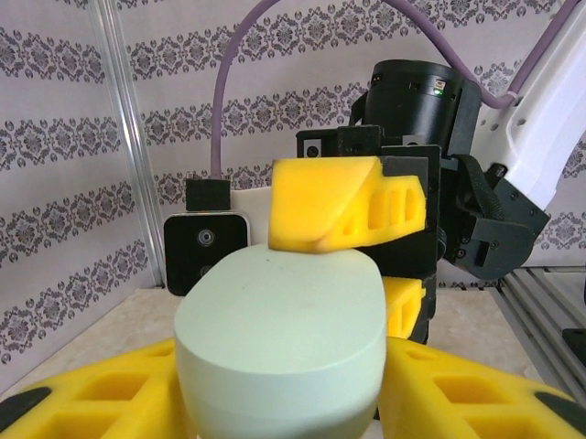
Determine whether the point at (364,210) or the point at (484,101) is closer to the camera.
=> point at (364,210)
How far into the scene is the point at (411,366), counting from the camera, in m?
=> 0.072
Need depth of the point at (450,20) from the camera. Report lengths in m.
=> 0.596
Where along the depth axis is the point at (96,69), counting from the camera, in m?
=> 0.709
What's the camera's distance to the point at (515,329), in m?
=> 0.529
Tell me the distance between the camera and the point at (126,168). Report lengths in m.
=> 0.783
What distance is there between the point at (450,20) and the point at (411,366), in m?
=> 0.687
